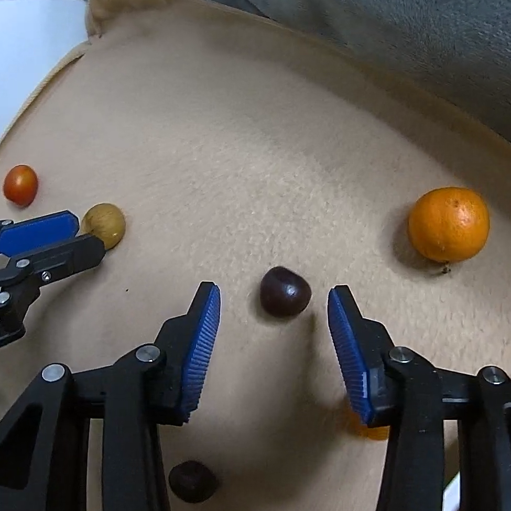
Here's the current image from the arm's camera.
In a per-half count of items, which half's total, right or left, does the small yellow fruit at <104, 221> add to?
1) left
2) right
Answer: 1)
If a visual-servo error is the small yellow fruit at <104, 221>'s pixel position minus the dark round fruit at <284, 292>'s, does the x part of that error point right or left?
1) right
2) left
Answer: 2)
